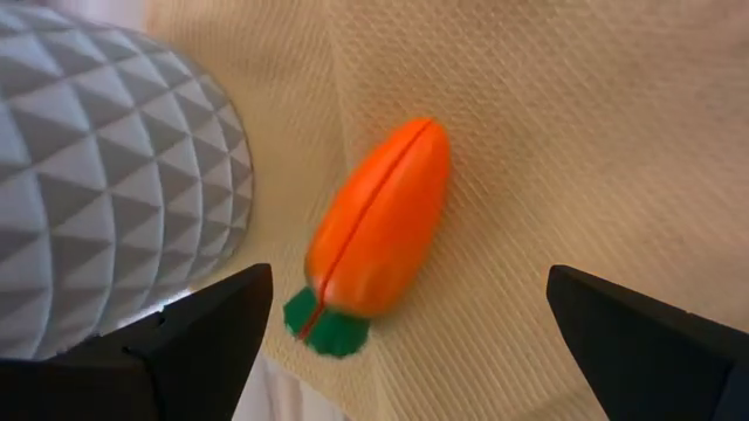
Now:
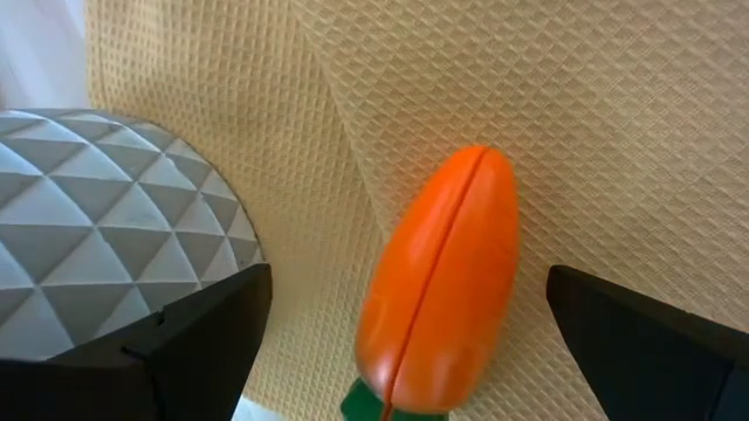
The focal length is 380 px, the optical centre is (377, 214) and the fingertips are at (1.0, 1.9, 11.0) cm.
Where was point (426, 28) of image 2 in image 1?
[411, 28]
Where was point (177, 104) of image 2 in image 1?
[213, 45]
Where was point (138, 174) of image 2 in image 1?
[175, 85]
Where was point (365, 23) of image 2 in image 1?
[369, 15]
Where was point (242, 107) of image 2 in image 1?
[265, 57]
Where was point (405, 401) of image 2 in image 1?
[333, 301]
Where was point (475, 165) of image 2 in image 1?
[418, 133]
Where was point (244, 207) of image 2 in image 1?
[246, 139]
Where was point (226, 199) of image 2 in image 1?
[234, 128]
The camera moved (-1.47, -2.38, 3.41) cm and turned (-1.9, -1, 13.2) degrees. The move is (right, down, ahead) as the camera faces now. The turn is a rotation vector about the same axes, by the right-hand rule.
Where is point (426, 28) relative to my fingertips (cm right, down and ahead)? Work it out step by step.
Same point in image 1: (411, 28)
Lens distortion: small
Without the rotation = (411, 28) rotated by (1.9, 1, -13.2) degrees = (373, 8)
Disparity in x = 373 - 426 = -53 px
Pixels from centre = 373 - 377 = -4 px
Depth = (focal length * move right - pixels from centre * move ahead) / disparity = (380 * (-1.47) - (-4) * 3.41) / (-53) = (-558.6 - (-13.64)) / (-53) = -544.96 / (-53) = 10.3 cm
Right of the camera = (x - centre x) * depth / focal length = (426 - 377) * 10.3 / 380 = 1.3 cm
Down from the camera = (y - centre y) * depth / focal length = (28 - 214) * 10.3 / 380 = -5.0 cm
Offset = (right, down, depth) - fingertips = (1.3, -5.0, 10.3) - (1.0, 1.9, 11.0) = (0.3, -6.9, -0.7) cm
Between the fingers? no
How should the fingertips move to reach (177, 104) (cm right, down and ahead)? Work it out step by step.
Same point in image 1: (213, 45)
Lens distortion: small
Without the rotation = (213, 45) rotated by (1.9, 1, -13.2) degrees = (183, 73)
Disparity in y = 73 - 104 = -31 px
Pixels from centre = 73 - 214 = -141 px
Depth = (focal length * move down - pixels from centre * move ahead) / disparity = (380 * (-2.38) - (-141) * 3.41) / (-31) = (-904.4 - (-480.81)) / (-31) = -423.59 / (-31) = 13.7 cm
Right of the camera ~ -7.4 cm
Down from the camera ~ -4.0 cm
Offset = (right, down, depth) - fingertips = (-7.4, -4.0, 13.7) - (1.0, 1.9, 11.0) = (-8.4, -5.9, 2.7) cm
Between the fingers? no
